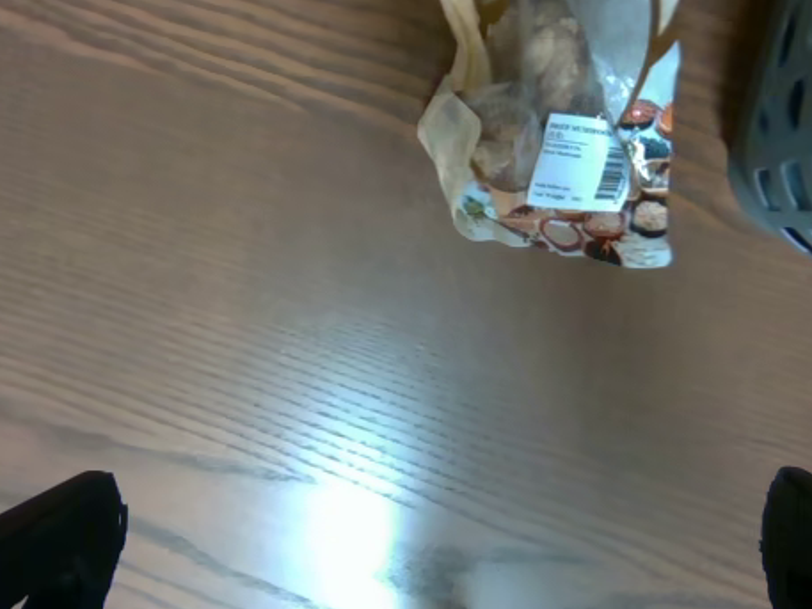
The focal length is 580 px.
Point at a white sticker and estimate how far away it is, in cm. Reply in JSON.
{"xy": [581, 160], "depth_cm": 25.2}
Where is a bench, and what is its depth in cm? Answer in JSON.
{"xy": [91, 249], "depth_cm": 29.6}
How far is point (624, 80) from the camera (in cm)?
25.8
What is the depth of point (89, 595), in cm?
8.3
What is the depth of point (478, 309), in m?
0.290
